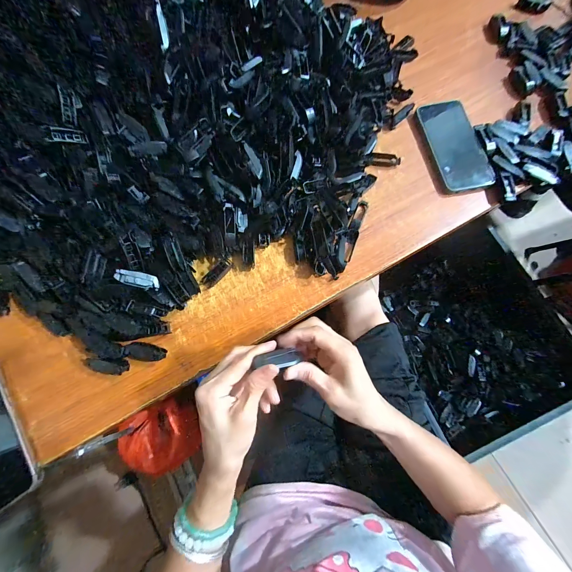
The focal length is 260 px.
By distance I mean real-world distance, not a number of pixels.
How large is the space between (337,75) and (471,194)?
272mm

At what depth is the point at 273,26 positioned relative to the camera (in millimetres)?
354

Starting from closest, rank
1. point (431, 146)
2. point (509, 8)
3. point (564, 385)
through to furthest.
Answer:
point (431, 146) < point (509, 8) < point (564, 385)

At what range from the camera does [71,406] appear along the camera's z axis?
32.3cm

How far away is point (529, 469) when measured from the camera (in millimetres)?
866

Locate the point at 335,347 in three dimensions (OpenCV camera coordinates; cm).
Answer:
(4.9, 6.1, 25.5)

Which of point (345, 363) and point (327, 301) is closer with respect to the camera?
point (345, 363)

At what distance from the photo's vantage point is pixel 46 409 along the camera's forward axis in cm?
32.2

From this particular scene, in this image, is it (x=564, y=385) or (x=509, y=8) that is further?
(x=564, y=385)

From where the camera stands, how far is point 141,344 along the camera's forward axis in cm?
34.0

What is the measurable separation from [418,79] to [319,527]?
714 millimetres

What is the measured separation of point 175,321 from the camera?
0.350 meters

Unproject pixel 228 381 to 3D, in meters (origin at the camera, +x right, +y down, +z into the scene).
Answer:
(-0.054, 0.090, 0.243)

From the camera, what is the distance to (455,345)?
0.685 m

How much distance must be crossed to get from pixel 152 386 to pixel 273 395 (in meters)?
0.170

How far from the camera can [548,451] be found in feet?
2.814

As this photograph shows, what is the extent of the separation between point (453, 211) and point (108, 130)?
51.2 cm

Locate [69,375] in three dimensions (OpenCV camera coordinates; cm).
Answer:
(-27.9, 11.6, 33.2)

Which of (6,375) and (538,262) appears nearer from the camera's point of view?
(6,375)

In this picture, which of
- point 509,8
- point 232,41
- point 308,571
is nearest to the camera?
point 308,571

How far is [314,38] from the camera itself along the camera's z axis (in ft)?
1.232

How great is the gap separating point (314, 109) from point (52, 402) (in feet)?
1.723

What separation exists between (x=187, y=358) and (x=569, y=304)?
90.3 centimetres
